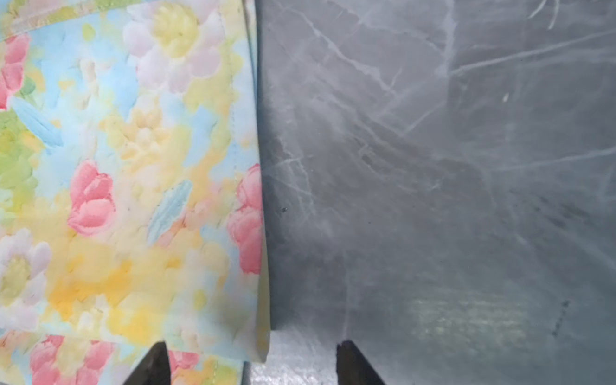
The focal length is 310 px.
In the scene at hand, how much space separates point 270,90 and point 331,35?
0.035m

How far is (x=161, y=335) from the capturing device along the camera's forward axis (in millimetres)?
121

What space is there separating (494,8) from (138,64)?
0.499 feet

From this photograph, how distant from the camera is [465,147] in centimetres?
13.3

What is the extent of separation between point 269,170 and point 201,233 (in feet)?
0.132

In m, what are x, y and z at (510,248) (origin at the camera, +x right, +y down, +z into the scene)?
(0.072, 0.019, 0.131)

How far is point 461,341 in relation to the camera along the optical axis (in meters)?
0.132

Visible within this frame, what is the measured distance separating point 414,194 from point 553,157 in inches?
1.87

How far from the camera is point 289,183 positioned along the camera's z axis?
0.460 ft

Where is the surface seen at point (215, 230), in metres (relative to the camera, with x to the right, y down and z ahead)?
(-0.039, 0.015, 0.127)

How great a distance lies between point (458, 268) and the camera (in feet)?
0.435

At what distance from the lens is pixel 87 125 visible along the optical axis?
142 mm

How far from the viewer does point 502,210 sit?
131 mm

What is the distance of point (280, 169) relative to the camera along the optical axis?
141 millimetres

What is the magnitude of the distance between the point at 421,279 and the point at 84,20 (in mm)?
184

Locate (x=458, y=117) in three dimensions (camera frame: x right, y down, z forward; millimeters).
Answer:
(57, -28, 133)

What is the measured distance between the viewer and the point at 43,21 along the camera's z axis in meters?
0.128

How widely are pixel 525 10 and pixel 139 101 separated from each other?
164 mm
